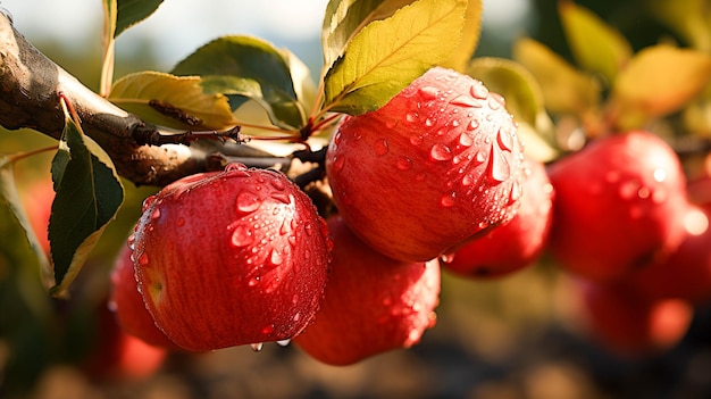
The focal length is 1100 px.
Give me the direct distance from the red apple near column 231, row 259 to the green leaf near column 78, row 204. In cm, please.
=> About 6.7cm, straight-line.
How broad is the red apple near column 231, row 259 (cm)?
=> That'd be about 7.5cm.
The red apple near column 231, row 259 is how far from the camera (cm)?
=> Estimated at 41.8cm.
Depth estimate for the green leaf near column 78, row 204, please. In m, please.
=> 0.434m, roughly.
